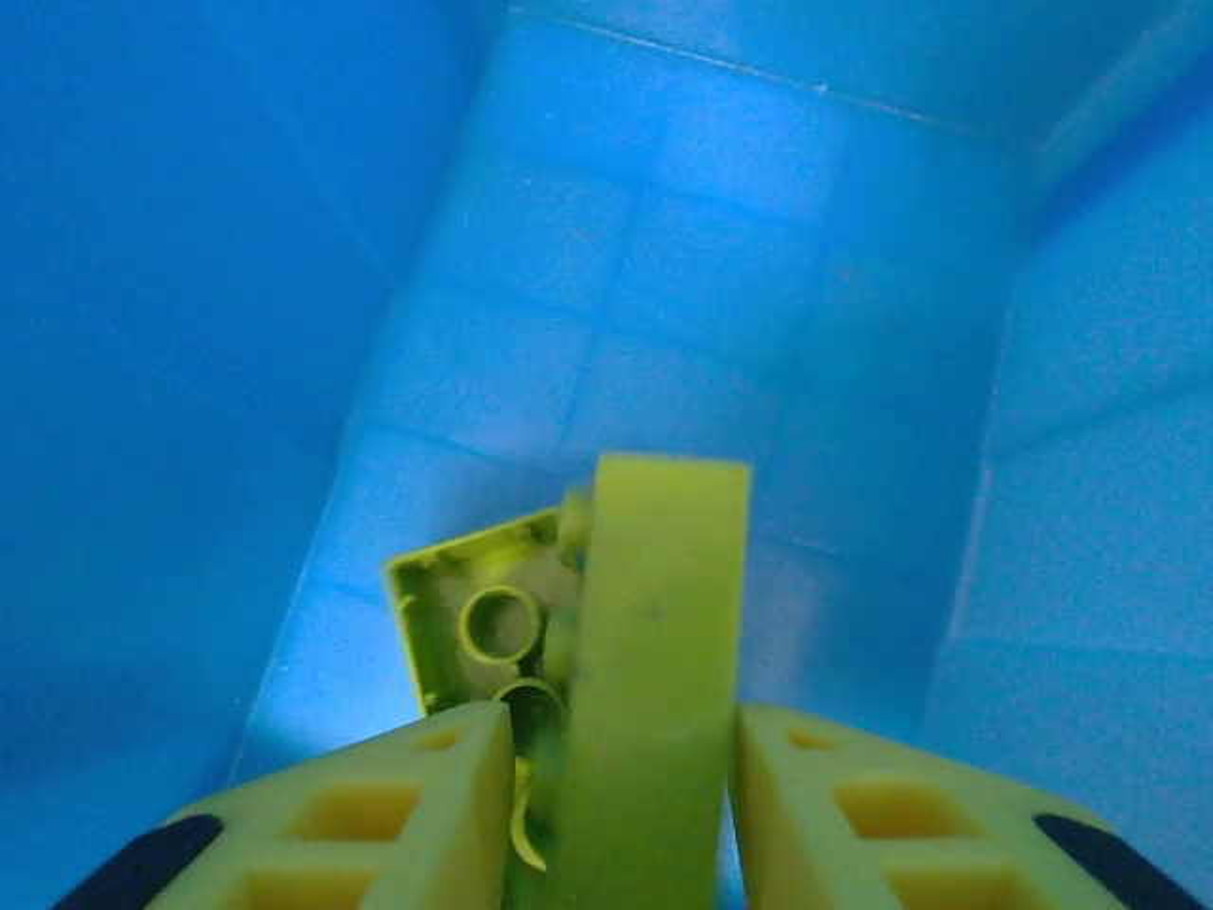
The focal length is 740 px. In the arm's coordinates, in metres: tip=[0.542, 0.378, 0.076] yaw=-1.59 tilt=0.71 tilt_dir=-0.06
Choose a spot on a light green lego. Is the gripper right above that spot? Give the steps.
Light green lego: at (654, 647)
Spot straight below the gripper: (620, 738)
Error right in the picture ≈ 0.004 m
Error up in the picture ≈ 0.011 m
Picture right, in the arm's axes = (cos(yaw), sin(yaw)) = (cos(-1.59), sin(-1.59)) = (-0.019, -1.000)
Picture up, in the arm's axes = (-sin(yaw), cos(yaw)) = (1.000, -0.019)
Move = error right × picture right + error up × picture up = 0.004 × (-0.019, -1.000) + 0.011 × (1.000, -0.019) = (0.011, -0.004) m
New position = tip + move = (0.542, 0.378) + (0.011, -0.004) = (0.553, 0.374) m
Length of the move = √(0.011² + (-0.004)²) = 0.012 m
Lined up (within 0.02 m)? 0.012 < 0.02, so yes
